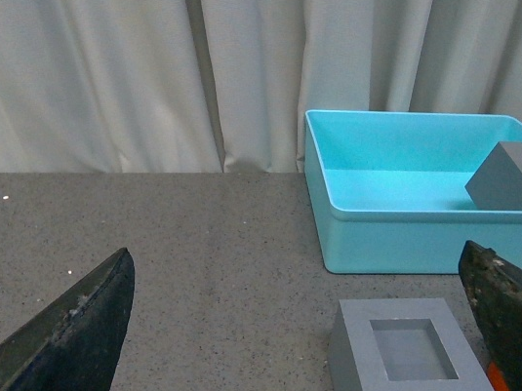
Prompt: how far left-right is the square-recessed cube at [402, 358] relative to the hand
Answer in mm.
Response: Right: 101 mm.

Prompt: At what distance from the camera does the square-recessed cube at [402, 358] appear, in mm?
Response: 293 mm.

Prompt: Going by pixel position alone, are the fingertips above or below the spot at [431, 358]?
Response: Above.

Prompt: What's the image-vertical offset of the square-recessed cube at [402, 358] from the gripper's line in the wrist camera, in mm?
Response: Down: 192 mm.

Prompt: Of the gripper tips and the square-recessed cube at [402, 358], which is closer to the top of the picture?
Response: The gripper tips.

